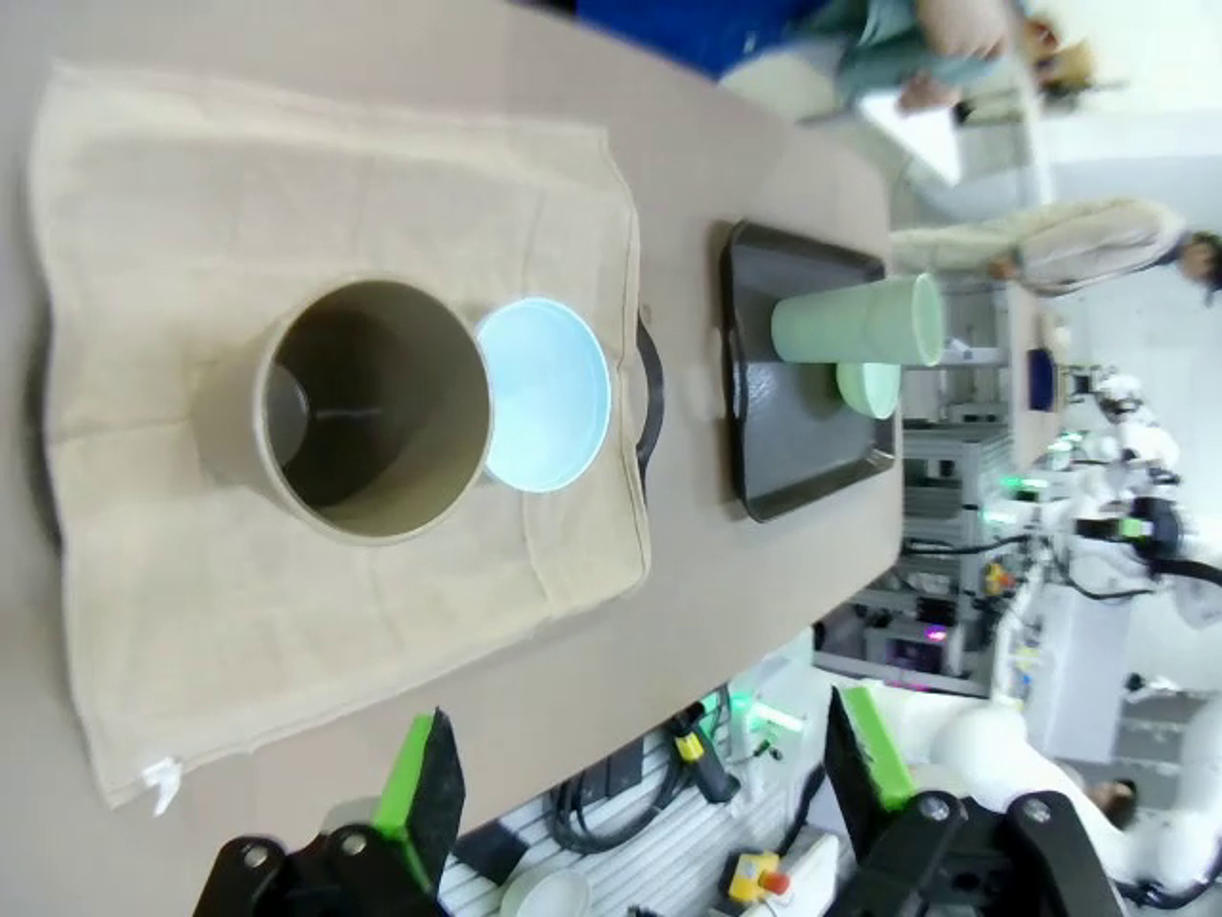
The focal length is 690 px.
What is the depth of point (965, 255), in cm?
231.2
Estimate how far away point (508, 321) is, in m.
0.387
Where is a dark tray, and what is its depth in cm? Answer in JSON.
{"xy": [799, 444], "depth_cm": 74.2}
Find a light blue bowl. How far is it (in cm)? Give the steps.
Pixel: (548, 381)
Edges: (538, 299), (552, 490)
Size in the image = sqrt((552 - 538)^2 + (490 - 299)^2) = 192 px
Physical size: about 11.3 cm
Distance = focal length * physical size / size in the image = 690 * 11.3 / 192 = 40.6 cm
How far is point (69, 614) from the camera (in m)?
0.247
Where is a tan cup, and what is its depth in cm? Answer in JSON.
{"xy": [350, 415], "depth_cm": 32.4}
